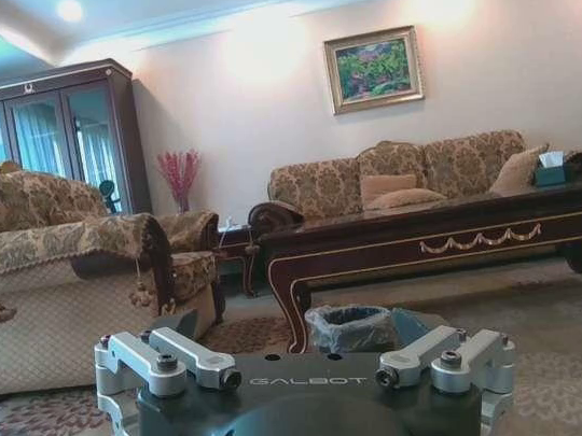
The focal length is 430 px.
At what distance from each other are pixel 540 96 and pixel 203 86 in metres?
2.965

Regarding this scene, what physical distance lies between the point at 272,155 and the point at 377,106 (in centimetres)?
103.6

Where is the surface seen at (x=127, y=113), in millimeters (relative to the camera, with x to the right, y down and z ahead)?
(-1452, -931, 3748)

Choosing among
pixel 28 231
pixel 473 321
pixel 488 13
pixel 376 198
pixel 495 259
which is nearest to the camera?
pixel 28 231

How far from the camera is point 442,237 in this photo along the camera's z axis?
5.530 feet

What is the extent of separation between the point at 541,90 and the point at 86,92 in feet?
12.775

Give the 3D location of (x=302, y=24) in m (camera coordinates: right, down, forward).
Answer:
(0.104, -1.754, 3.869)

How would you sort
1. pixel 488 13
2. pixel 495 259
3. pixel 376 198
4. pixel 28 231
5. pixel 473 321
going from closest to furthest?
1. pixel 28 231
2. pixel 473 321
3. pixel 495 259
4. pixel 376 198
5. pixel 488 13

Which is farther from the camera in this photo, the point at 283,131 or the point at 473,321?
the point at 283,131

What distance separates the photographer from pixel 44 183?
2.023 m

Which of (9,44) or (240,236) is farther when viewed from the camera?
(9,44)

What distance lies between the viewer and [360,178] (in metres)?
3.542

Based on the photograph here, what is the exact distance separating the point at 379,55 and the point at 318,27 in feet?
1.995

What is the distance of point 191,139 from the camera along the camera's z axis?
12.922 ft

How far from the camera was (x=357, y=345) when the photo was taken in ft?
3.760

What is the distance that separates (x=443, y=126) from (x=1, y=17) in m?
3.759

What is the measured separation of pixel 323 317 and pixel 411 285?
157.2 cm

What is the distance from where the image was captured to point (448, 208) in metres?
1.655

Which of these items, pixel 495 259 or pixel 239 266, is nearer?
pixel 495 259

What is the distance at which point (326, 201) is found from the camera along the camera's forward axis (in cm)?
352.4

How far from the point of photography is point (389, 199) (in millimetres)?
2975

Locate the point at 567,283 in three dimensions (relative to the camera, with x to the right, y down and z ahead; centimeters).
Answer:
(140.6, 33.5, 221.3)

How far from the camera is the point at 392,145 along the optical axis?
363.4 cm
